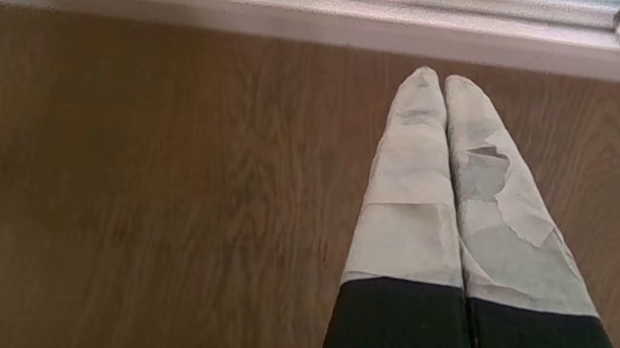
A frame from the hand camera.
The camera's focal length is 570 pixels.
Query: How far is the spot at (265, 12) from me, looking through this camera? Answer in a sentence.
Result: In camera coordinates, the spot at (265, 12) has a depth of 26.8 in.
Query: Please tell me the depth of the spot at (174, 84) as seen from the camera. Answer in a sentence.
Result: In this image, the depth of the spot at (174, 84) is roughly 28.6 in.
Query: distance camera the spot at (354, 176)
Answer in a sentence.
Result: The range from the camera to the spot at (354, 176) is 26.6 in.
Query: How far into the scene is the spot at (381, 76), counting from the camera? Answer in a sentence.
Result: The depth of the spot at (381, 76) is 27.4 in.
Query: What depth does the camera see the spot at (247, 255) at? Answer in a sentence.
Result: The depth of the spot at (247, 255) is 26.6 in.
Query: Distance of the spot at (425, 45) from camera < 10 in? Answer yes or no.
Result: No
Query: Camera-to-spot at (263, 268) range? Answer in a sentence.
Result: The scene depth at the spot at (263, 268) is 26.3 in.
